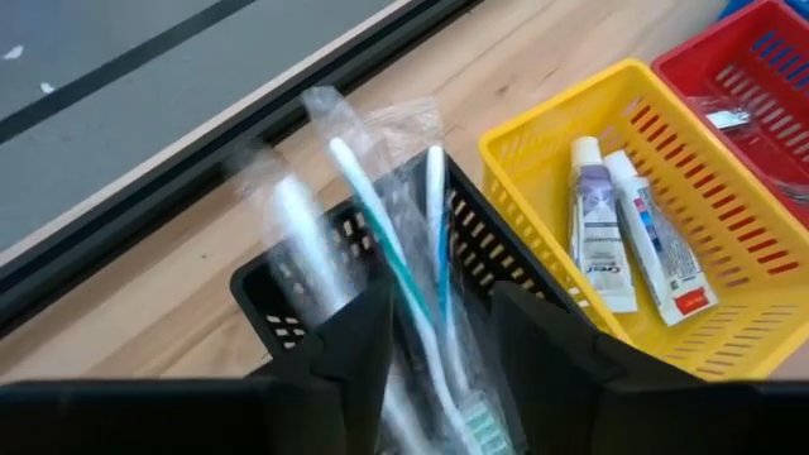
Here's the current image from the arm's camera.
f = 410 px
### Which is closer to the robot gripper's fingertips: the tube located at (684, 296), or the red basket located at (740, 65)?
tube

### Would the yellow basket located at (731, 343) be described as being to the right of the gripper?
yes

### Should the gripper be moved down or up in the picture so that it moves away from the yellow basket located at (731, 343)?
up

